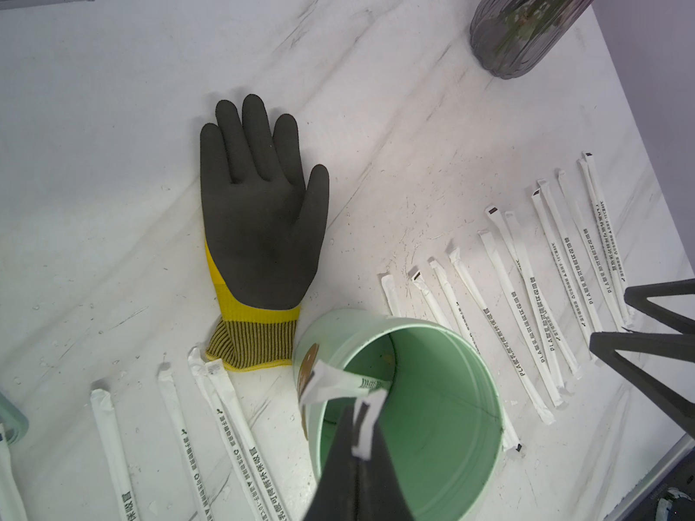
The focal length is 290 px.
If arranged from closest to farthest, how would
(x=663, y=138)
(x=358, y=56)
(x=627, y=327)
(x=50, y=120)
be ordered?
1. (x=50, y=120)
2. (x=358, y=56)
3. (x=627, y=327)
4. (x=663, y=138)

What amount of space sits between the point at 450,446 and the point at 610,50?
0.641 m

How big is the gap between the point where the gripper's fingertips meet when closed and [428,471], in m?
0.135

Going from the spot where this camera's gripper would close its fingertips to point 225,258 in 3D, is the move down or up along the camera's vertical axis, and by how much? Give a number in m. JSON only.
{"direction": "up", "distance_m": 0.051}

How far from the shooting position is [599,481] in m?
0.361

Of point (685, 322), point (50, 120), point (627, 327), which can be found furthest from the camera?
point (627, 327)

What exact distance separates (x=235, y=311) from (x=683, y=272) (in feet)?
2.173

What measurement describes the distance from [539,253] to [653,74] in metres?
0.364

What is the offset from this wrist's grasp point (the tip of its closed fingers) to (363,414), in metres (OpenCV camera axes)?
(0.000, -0.006, -0.007)

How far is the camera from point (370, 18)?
34.5 centimetres

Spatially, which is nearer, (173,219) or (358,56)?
(173,219)

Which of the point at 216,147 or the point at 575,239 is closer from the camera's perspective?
the point at 216,147

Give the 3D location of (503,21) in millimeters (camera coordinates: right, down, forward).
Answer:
(187, -269, 339)

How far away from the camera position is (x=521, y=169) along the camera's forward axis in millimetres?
380

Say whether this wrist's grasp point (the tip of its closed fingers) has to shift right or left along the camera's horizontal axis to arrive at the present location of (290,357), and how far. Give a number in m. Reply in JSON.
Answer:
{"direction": "left", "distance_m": 0.058}

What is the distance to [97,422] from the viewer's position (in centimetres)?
24.6

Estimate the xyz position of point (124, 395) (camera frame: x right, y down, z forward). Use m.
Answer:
(-0.185, 0.105, 0.255)

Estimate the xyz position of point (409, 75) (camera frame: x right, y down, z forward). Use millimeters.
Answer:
(76, -211, 351)

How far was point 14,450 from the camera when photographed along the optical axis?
23.5cm

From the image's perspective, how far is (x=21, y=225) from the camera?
0.249m

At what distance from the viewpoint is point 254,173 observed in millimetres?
276

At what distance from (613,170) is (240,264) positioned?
538mm

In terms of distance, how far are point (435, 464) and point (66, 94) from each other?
407 millimetres

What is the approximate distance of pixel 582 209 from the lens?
1.308 feet

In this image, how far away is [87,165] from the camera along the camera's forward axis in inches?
10.38

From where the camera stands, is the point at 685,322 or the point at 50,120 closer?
the point at 685,322

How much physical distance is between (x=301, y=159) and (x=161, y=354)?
0.214 meters
